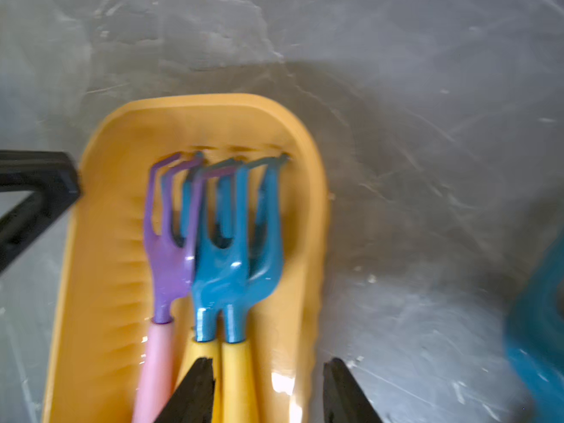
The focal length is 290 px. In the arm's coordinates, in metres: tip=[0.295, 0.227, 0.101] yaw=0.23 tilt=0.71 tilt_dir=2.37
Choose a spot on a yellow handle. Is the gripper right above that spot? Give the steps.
Yellow handle: at (241, 421)
Spot straight below the gripper: (292, 346)
Offset right in the picture ≈ -0.048 m
Offset up in the picture ≈ -0.059 m
Picture right, in the arm's axes = (cos(yaw), sin(yaw)) = (cos(0.23), sin(0.23)) = (0.974, 0.228)
Picture up, in the arm's axes = (-sin(yaw), cos(yaw)) = (-0.228, 0.974)
Move = offset right · picture right + offset up · picture up = -0.048 · (0.974, 0.228) + (-0.059) · (-0.228, 0.974) = (-0.033, -0.068) m
Goal = tip + move = (0.295, 0.227) + (-0.033, -0.068) = (0.262, 0.159) m
Length of the move = √((-0.033)² + (-0.068)²) = 0.076 m
Lined up (within 0.02 m)? 0.076 ≥ 0.02, so no
